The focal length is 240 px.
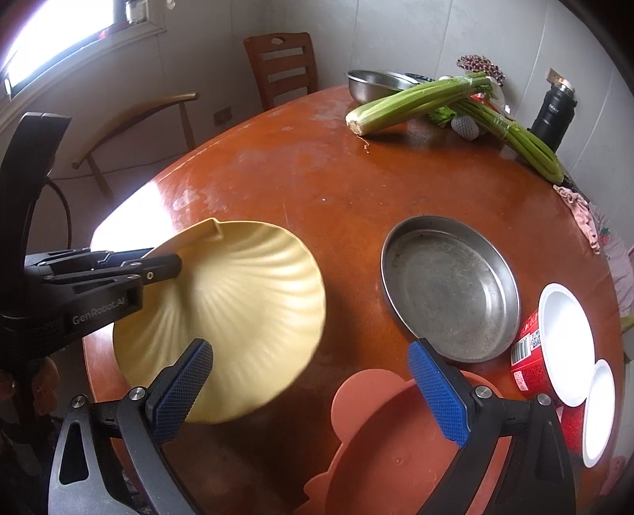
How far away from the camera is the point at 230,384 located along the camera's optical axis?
0.128 meters

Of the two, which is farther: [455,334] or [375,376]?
[455,334]

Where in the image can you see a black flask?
(552, 114)

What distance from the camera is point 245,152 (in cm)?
28.6

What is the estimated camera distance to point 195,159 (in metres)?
0.280

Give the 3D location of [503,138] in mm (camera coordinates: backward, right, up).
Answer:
(-352, 416, 290)

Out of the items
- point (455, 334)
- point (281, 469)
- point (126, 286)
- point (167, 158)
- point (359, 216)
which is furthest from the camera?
point (167, 158)

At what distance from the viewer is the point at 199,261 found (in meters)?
0.176

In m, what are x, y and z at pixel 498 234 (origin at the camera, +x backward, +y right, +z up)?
(-0.231, 0.225, 0.044)

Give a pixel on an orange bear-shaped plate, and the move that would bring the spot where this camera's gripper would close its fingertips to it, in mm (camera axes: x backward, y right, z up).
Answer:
(400, 451), offset (17, 53, -74)

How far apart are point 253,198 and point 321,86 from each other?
1.178 m

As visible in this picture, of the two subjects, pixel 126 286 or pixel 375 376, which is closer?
pixel 126 286

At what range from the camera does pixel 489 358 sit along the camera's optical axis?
0.129 metres

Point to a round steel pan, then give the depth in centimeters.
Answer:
(449, 289), 18.6 centimeters

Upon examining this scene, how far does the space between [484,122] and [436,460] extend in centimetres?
56.7

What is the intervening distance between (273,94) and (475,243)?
39.66 inches

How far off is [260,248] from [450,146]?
0.388 m

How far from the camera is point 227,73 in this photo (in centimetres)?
81.5

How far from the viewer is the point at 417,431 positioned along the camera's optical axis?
0.386ft

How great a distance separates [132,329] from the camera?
0.130 metres
